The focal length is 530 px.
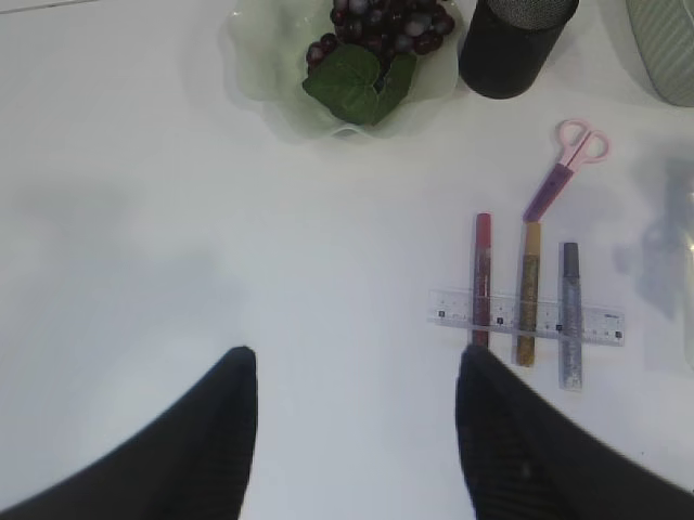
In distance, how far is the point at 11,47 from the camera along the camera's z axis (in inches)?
22.03

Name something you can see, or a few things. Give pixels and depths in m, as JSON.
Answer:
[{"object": "ruler", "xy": [526, 319], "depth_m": 0.462}]

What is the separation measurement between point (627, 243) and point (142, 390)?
0.449m

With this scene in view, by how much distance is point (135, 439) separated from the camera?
0.267 feet

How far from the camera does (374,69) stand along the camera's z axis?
47.2cm

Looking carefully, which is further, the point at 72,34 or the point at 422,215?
the point at 72,34

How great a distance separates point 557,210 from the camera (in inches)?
19.72

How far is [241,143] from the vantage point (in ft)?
1.721

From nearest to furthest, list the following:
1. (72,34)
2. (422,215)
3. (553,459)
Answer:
(553,459) < (422,215) < (72,34)

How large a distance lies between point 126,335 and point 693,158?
55.1 centimetres

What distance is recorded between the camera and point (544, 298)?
1.555 feet

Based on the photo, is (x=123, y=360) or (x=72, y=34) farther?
(x=72, y=34)

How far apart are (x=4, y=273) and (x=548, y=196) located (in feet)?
1.652

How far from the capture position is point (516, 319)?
463 millimetres

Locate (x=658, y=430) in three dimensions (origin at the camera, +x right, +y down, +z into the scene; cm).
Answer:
(25.7, 15.5, 44.4)

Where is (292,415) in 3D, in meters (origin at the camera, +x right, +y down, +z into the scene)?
(-0.046, 0.145, 0.449)

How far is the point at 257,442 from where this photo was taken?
1.455ft

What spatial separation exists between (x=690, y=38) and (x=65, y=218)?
1.902 feet
